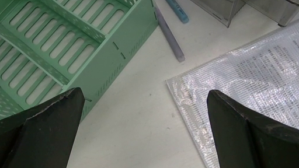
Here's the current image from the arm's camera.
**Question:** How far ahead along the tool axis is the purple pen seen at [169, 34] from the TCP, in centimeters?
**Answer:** 18.9 cm in the pointing direction.

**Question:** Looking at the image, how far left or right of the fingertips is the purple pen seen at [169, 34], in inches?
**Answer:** About 1.2 in to the right, I think.

